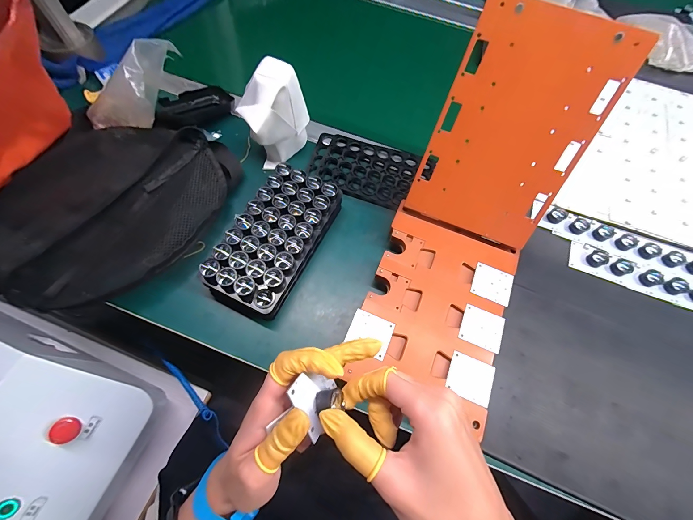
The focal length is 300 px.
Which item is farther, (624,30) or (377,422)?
(624,30)

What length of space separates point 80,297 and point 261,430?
288 millimetres

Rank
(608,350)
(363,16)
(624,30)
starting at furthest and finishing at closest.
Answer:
1. (363,16)
2. (608,350)
3. (624,30)

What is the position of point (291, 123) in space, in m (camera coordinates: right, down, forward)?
(-0.078, -0.192, 0.422)

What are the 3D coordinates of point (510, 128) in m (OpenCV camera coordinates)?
(0.185, -0.148, 0.338)

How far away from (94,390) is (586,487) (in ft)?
1.959

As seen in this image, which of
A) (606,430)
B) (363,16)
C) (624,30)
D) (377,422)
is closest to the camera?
(377,422)

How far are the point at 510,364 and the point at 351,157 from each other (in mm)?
365

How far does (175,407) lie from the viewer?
50.8 centimetres

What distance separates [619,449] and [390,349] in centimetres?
28.4

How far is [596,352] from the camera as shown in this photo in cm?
37.6

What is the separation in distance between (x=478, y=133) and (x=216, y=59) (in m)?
1.006

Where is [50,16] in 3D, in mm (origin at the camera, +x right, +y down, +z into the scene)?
(-465, -382, 472)

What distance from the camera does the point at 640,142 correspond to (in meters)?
0.525

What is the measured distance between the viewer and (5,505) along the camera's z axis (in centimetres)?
34.2

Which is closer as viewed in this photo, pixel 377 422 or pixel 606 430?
pixel 377 422

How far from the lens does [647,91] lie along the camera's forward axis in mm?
571

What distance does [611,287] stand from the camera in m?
0.416

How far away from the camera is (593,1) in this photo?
663mm

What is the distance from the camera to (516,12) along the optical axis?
0.296 m

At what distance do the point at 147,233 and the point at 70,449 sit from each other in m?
0.287

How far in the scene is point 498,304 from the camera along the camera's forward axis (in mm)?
366
